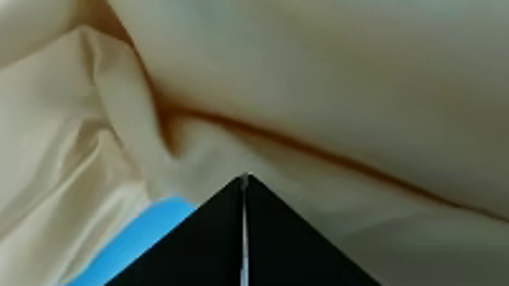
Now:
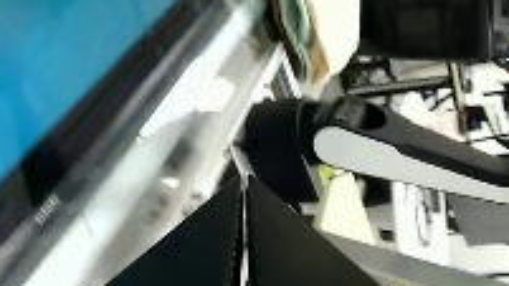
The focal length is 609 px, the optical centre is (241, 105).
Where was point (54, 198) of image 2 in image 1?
out of view
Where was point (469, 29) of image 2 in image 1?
out of view
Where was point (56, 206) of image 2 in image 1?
out of view
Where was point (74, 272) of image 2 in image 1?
out of view
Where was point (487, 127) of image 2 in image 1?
out of view
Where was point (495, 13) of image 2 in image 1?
out of view
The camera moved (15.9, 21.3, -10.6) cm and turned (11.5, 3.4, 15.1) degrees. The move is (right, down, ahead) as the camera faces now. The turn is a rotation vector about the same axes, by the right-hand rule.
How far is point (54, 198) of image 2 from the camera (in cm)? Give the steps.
Match in image 1: out of view, so can't triangulate
Depth ~ 48.1 cm
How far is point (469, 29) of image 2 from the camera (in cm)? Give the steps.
Match in image 1: out of view, so can't triangulate
Depth ~ 159.8 cm
